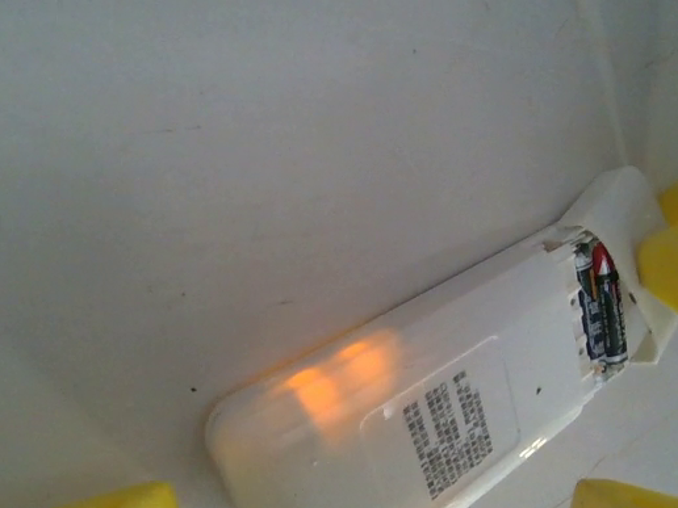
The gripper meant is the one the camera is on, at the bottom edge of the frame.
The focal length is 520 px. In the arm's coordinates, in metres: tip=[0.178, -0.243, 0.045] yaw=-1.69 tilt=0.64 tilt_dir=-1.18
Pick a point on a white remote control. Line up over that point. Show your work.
White remote control: pixel (392, 433)
Where the gripper would land: (337, 478)
Gap right in the picture: about 0.013 m
Gap up in the picture: about 0.007 m
Picture right, in the arm's axes = (cos(yaw), sin(yaw)) = (cos(-1.69), sin(-1.69)) = (-0.119, -0.993)
Picture up, in the arm's axes = (-sin(yaw), cos(yaw)) = (0.993, -0.119)
Move = gap right * picture right + gap up * picture up = 0.013 * (-0.119, -0.993) + 0.007 * (0.993, -0.119) = (0.005, -0.014) m
Goal = tip + move = (0.178, -0.243) + (0.005, -0.014) = (0.183, -0.257) m
Length of the move = sqrt(0.005^2 + (-0.014)^2) = 0.015 m
Already lined up (within 0.02 m)? 0.015 < 0.02, so yes
